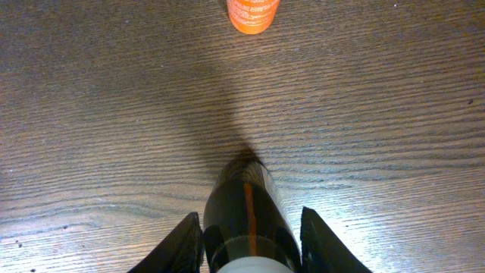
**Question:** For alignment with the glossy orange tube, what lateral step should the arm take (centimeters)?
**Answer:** 0.5 cm right

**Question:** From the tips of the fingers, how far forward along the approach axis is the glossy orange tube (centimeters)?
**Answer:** 5.7 cm

